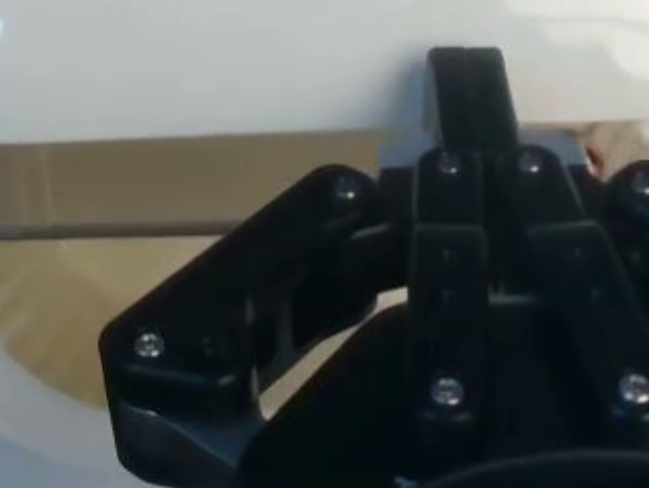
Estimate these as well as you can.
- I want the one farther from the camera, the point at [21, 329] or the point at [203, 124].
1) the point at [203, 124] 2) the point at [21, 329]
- 2) the point at [21, 329]
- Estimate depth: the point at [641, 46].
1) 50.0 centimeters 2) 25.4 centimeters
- 2) 25.4 centimeters
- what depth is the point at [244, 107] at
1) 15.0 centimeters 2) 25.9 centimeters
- 2) 25.9 centimeters
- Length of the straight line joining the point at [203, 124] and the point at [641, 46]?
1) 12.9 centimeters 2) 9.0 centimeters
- 2) 9.0 centimeters
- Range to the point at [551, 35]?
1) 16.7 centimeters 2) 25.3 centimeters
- 2) 25.3 centimeters
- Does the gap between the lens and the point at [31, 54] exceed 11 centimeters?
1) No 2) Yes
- 2) Yes
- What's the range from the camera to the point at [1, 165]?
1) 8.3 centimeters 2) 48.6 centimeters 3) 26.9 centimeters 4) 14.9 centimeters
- 3) 26.9 centimeters
